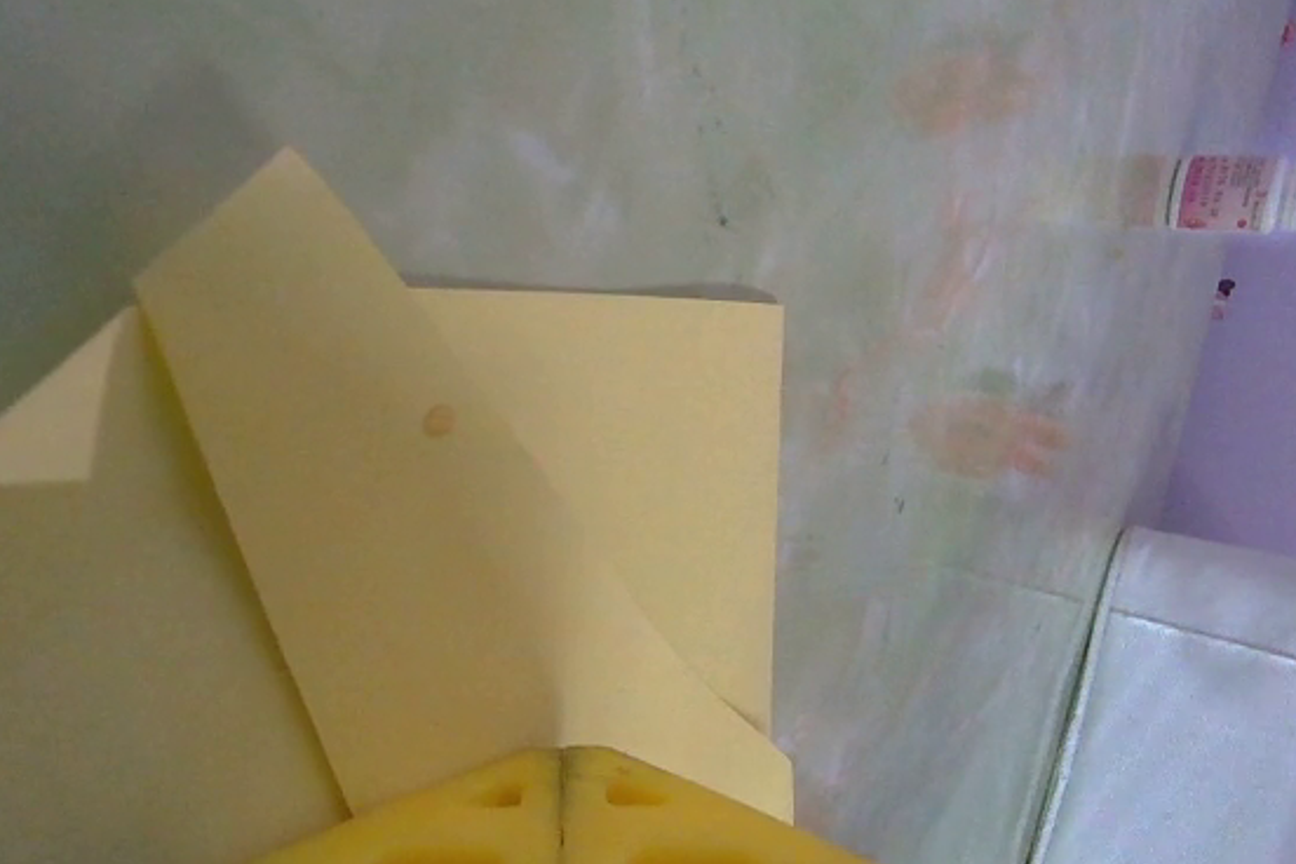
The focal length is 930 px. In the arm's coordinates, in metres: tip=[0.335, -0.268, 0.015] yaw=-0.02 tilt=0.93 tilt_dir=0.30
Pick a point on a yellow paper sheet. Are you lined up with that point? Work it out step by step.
Yellow paper sheet: pixel (454, 625)
Going straight down, the gripper lands at: (558, 737)
Gap right in the picture: about -0.013 m
Gap up in the picture: about 0.017 m
Picture right, in the arm's axes = (cos(yaw), sin(yaw)) = (cos(-0.02), sin(-0.02)) = (1.000, -0.020)
Picture up, in the arm's axes = (-sin(yaw), cos(yaw)) = (0.020, 1.000)
Move = gap right * picture right + gap up * picture up = -0.013 * (1.000, -0.020) + 0.017 * (0.020, 1.000) = (-0.013, 0.017) m
New position = tip + move = (0.335, -0.268) + (-0.013, 0.017) = (0.322, -0.251) m
Length of the move = sqrt((-0.013)^2 + 0.017^2) = 0.021 m
Lined up (within 0.02 m)? 0.021 >= 0.02, so no
